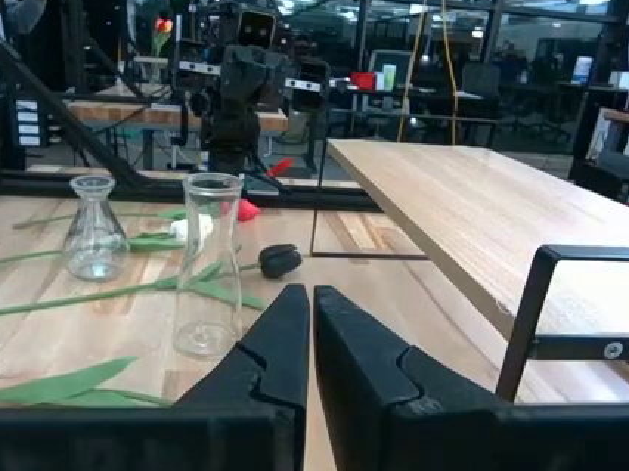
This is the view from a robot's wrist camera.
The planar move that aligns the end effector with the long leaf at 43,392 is eighteen centimetres to the left and seventeen centimetres down.
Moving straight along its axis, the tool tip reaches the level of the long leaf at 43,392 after eighteen centimetres.
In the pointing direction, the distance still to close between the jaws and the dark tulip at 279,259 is thirty-eight centimetres.
